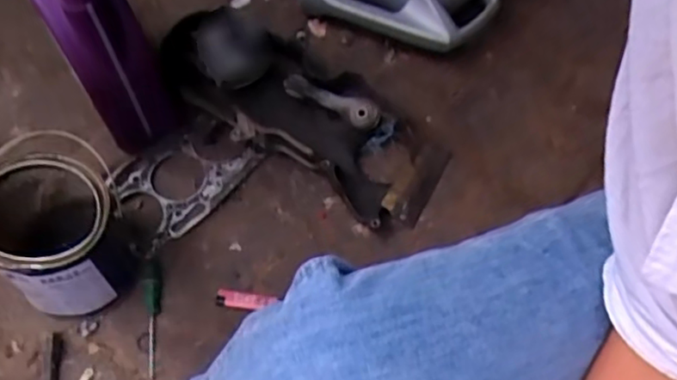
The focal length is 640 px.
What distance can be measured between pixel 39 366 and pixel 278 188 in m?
0.355

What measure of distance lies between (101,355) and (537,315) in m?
0.566

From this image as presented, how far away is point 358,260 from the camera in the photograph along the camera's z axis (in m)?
0.831

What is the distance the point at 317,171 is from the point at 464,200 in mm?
201

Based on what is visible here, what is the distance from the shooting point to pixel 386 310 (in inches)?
13.14

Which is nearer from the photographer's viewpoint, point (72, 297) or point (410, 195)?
point (72, 297)

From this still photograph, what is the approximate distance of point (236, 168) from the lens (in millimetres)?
861

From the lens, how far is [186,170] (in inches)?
33.81

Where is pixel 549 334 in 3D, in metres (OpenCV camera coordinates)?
(0.120, 0.082, 0.366)

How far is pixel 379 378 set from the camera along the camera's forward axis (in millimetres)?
318

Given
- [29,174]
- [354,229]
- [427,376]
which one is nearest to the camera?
[427,376]

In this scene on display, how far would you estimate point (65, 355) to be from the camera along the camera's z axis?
75.2cm

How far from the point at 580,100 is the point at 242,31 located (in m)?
0.498

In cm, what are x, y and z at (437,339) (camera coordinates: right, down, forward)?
(5.1, 7.8, 33.3)

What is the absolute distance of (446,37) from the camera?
0.932 metres

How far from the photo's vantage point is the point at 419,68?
94.1 cm

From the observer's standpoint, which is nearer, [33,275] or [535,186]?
[33,275]

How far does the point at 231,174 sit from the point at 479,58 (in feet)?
1.335

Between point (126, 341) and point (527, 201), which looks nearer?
point (126, 341)

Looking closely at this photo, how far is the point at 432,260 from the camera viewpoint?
1.236 ft

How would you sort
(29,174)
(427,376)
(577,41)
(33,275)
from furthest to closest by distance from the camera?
(577,41) → (29,174) → (33,275) → (427,376)

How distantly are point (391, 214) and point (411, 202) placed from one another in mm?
35

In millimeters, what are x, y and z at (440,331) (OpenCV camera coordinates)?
(53, 74, 335)
